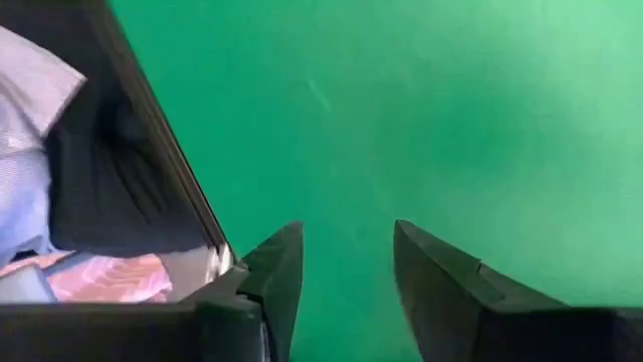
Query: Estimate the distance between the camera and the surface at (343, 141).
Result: 16.4 centimetres.
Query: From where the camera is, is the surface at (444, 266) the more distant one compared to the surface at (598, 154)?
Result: No.
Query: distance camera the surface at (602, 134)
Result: 12.0 centimetres.
